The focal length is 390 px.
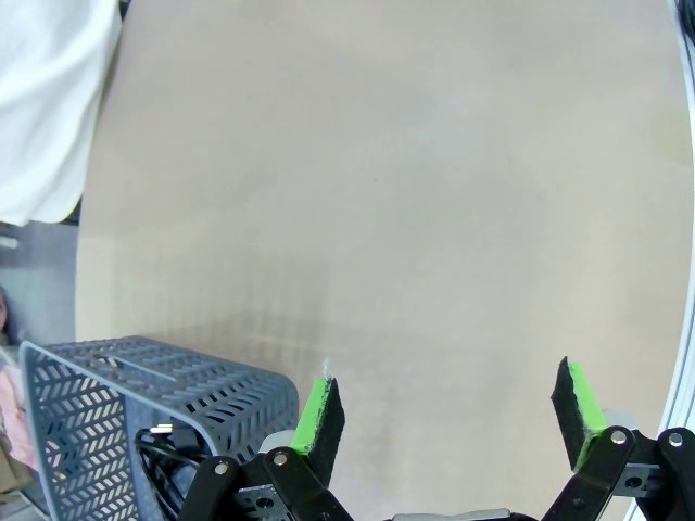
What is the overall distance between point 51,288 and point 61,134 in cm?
188.8

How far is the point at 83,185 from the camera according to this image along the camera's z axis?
1.335 feet

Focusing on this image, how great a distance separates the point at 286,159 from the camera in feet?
1.002

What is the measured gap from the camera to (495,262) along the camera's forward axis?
0.263m

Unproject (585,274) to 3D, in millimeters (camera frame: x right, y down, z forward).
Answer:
(168, 5, 245)

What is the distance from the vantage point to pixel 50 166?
0.352 meters

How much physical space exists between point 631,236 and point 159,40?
48.6 cm

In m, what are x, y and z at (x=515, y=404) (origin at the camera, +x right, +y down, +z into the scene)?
(0.122, 0.101, 0.260)

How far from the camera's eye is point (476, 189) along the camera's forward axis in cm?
26.6

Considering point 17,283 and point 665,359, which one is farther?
point 17,283

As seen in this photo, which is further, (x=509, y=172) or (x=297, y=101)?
(x=297, y=101)

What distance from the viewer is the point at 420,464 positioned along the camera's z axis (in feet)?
0.916

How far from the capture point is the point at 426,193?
0.276 m

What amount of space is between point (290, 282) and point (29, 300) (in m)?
2.367

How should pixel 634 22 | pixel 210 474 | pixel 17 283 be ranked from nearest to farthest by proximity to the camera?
pixel 210 474 → pixel 634 22 → pixel 17 283

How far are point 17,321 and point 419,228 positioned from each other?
267.4 centimetres

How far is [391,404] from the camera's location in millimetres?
285

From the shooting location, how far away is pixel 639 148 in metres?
0.229

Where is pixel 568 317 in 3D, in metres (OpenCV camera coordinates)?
(0.156, 0.036, 0.249)

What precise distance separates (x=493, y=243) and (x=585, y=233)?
0.229 ft

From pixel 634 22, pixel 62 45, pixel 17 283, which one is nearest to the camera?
pixel 634 22

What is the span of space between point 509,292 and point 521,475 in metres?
0.147

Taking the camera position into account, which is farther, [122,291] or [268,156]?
[122,291]
